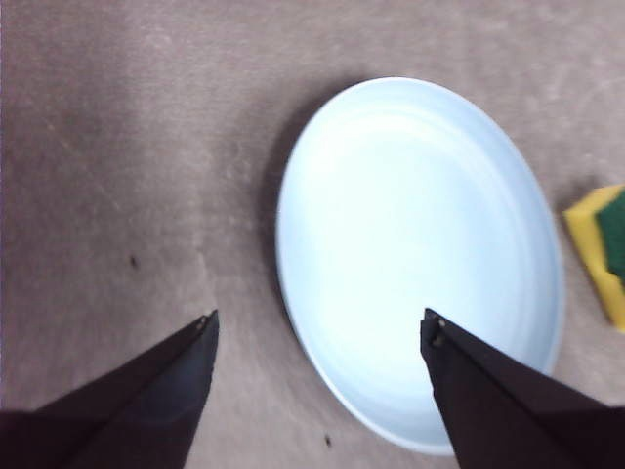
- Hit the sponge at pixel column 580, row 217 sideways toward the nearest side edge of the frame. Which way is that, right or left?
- Right.
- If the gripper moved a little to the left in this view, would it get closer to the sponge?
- No.
